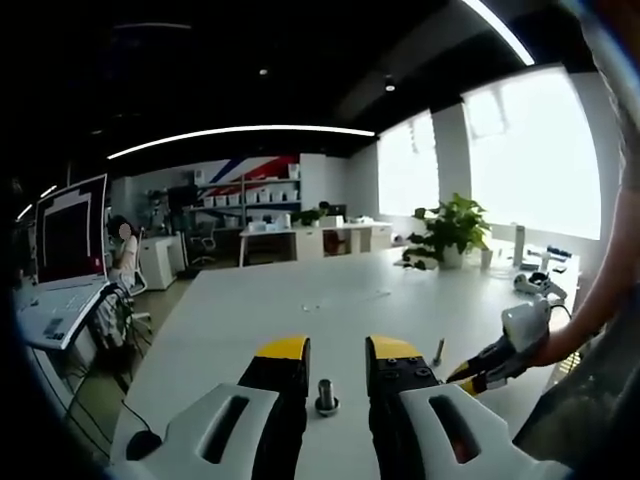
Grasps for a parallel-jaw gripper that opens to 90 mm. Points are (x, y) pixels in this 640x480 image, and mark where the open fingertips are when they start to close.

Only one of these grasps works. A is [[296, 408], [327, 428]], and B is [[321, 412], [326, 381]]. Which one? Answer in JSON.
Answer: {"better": "B", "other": "misses"}

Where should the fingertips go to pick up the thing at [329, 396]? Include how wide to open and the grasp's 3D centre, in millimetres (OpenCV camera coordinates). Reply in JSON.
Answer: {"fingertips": [[312, 397], [340, 395]], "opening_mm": 39, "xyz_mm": [-10, 208, 237]}

